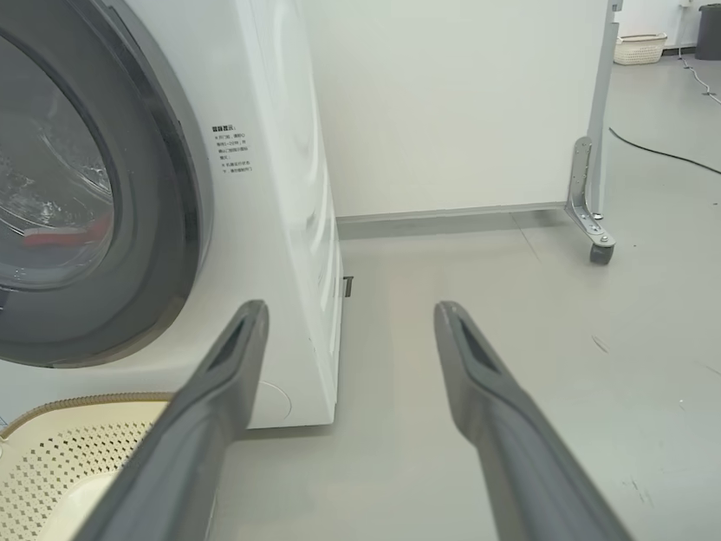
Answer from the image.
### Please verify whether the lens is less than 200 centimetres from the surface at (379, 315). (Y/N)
Y.

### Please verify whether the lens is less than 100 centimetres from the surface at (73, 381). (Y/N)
Y.

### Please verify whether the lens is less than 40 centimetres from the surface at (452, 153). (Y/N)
N.

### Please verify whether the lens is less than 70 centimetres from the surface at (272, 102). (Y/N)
Y.

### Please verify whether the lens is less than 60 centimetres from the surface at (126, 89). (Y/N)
Y.

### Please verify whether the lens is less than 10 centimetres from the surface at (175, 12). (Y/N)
N.

